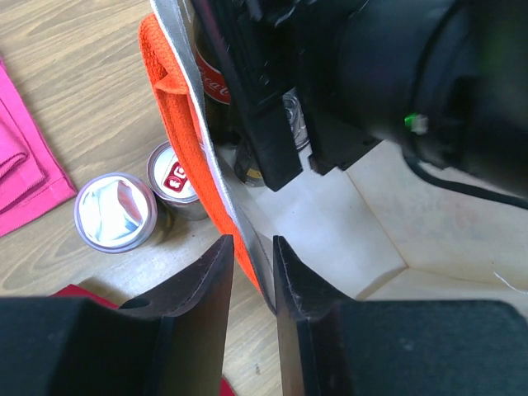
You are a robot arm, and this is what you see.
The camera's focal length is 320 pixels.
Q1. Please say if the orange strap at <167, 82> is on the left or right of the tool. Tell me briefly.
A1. Left, no doubt.

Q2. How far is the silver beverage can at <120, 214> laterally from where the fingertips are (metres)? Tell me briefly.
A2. From here, 0.093 m to the left.

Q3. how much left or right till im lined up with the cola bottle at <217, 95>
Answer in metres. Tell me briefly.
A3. Roughly 0.031 m to the left for the cola bottle at <217, 95>.

